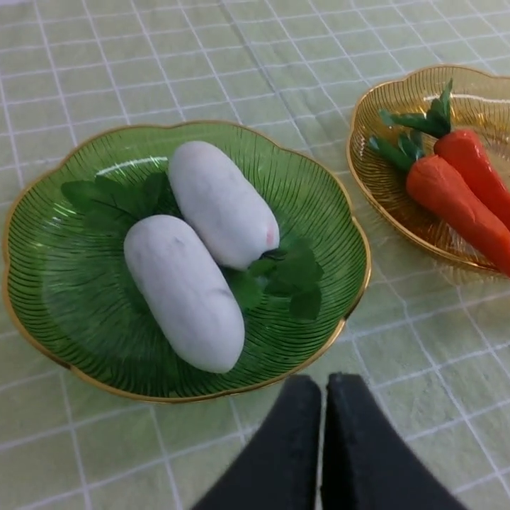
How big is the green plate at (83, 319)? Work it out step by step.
True size ≈ 24.4 cm
Edge pixels: (4, 274), (369, 249)
Apparent size = √((369 − 4)² + (274 − 249)²) = 366 px
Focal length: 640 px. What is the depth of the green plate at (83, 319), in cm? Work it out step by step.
Distance from the camera = focal length × true size / apparent size = 640 × 24.4 / 366 = 42.7 cm
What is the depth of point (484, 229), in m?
0.470
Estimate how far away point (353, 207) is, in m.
0.528
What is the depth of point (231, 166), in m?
0.479
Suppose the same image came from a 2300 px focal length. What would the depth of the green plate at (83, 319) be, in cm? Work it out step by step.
Distance from the camera = focal length × true size / apparent size = 2300 × 24.4 / 366 = 153.3 cm
